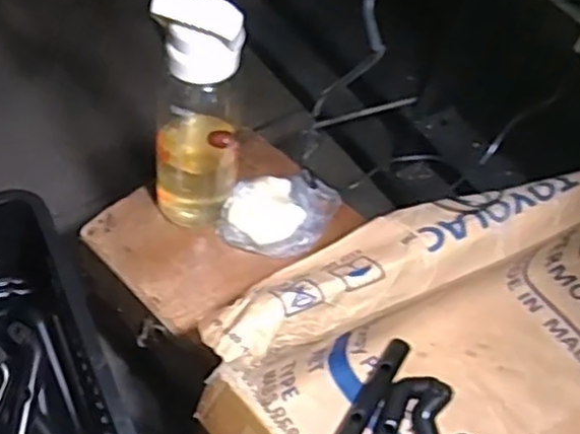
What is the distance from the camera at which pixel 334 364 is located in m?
0.729

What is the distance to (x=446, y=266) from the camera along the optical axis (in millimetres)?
691

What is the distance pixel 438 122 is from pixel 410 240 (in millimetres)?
364

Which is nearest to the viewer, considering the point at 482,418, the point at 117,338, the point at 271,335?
the point at 271,335

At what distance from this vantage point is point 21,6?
1.301 meters

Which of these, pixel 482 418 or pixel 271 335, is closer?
pixel 271 335

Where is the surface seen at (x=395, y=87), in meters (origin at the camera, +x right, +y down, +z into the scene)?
(0.140, -0.177, 1.049)

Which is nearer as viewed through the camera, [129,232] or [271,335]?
[271,335]

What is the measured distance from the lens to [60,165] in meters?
1.105

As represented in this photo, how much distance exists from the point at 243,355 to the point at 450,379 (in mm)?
263

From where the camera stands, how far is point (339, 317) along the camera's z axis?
0.653 m

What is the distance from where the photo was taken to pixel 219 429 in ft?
1.900

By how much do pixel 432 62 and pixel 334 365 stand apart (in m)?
0.465

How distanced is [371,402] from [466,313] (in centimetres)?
15.9

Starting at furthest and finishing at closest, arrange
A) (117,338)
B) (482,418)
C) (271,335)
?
(117,338) > (482,418) > (271,335)

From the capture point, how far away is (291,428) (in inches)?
27.29

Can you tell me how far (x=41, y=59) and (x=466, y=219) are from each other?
86.9cm

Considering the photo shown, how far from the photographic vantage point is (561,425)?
740 millimetres

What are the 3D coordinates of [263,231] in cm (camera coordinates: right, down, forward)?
(-3.1, 1.8, 78.6)

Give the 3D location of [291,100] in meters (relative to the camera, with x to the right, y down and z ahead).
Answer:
(-0.005, -0.202, 1.286)

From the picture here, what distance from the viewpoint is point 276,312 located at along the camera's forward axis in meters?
0.617

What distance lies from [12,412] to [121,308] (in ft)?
0.662

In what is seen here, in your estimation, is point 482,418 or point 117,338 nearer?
point 482,418
